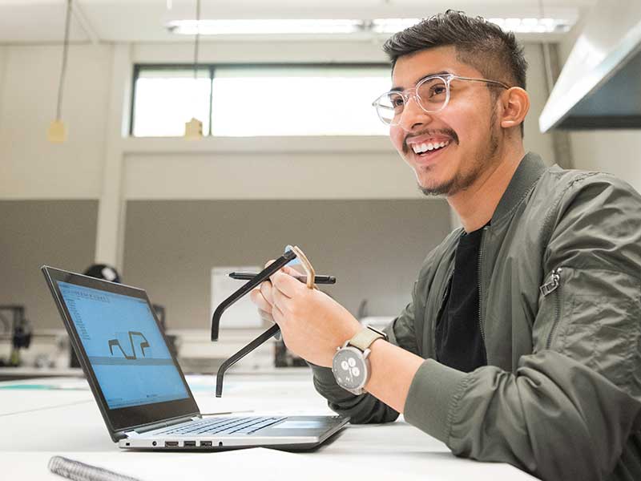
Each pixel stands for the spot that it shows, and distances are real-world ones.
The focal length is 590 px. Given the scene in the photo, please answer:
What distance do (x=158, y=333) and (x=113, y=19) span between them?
440 cm

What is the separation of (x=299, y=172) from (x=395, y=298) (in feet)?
4.39

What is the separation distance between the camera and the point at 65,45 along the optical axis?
5125 mm

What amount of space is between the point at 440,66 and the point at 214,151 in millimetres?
4115

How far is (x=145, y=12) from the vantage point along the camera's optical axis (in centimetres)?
472

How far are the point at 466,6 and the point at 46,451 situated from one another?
4.58m

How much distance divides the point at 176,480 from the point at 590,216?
65 centimetres

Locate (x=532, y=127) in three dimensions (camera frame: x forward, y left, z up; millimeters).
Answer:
(5327, -1817, 972)

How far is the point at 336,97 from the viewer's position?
538 centimetres

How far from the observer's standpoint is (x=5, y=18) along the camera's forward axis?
15.6 ft

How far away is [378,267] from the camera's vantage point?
488cm

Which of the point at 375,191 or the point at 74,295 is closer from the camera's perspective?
the point at 74,295

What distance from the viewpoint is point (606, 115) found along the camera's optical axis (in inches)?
81.4

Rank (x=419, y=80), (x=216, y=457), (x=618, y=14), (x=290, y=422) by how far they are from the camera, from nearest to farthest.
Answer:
1. (x=216, y=457)
2. (x=290, y=422)
3. (x=419, y=80)
4. (x=618, y=14)

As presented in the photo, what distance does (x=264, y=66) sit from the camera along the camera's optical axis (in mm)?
5385

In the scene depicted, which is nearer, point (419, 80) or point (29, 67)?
point (419, 80)

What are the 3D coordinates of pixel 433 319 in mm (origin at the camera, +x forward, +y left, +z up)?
(1297, -240, -168)

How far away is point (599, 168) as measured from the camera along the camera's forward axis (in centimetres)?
463

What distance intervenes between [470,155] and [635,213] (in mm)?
352

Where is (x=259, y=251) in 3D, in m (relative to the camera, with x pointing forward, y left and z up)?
(4.88, 0.51, -0.09)

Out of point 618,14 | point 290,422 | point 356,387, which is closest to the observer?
point 356,387

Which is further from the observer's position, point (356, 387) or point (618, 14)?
point (618, 14)

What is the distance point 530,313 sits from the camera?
917 millimetres
